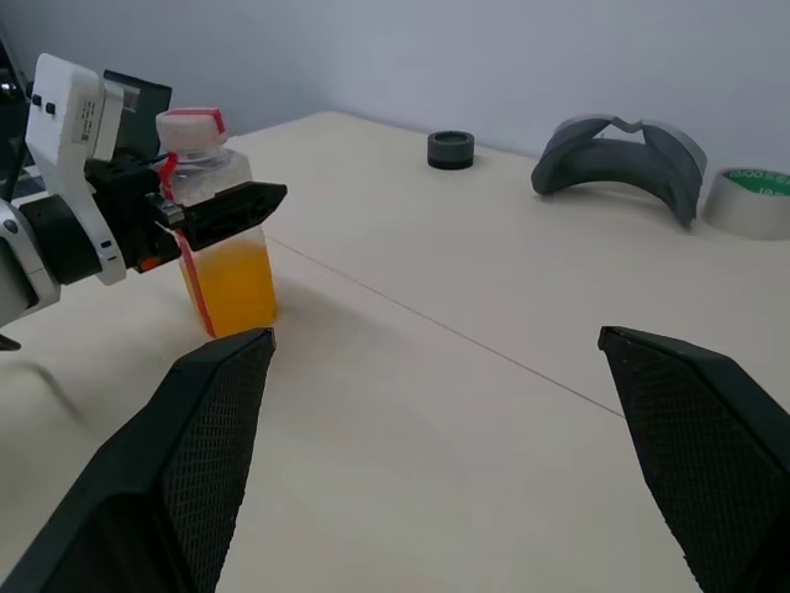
Input: The cap at pixel (195, 129): how wide? (Unit: mm) Number only.
Output: 38
Input: Camera distance of the bottle at pixel (228, 281)? (Unit: mm) Number only.
Output: 334
